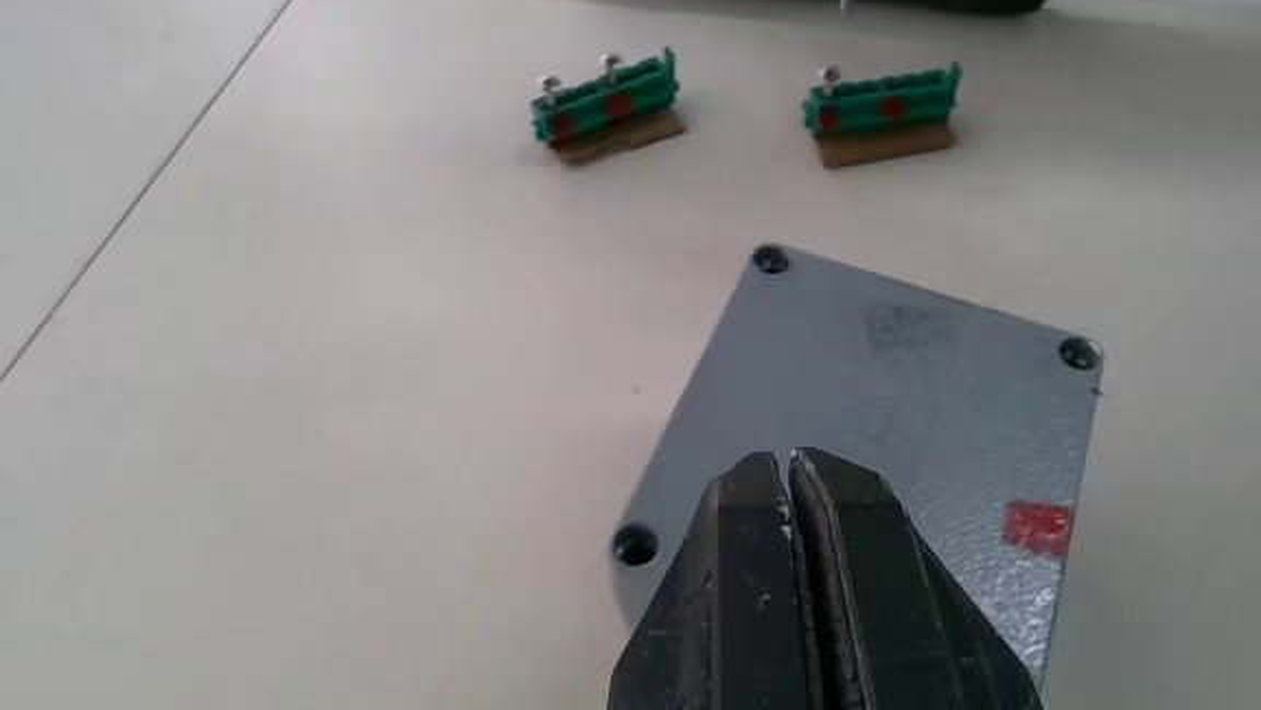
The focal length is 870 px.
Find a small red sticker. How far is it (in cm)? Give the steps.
Location: (1038, 527)
Opposite edges: (1006, 525), (1071, 533)
Apparent size = √((1071 − 1006)² + (533 − 525)²) = 65 px
True size ≈ 1.1 cm
Depth = focal length × true size ÷ apparent size = 870 × 1.1 ÷ 65 = 14.7 cm
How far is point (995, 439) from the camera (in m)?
0.148
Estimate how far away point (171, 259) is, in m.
0.254
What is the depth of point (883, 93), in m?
0.260
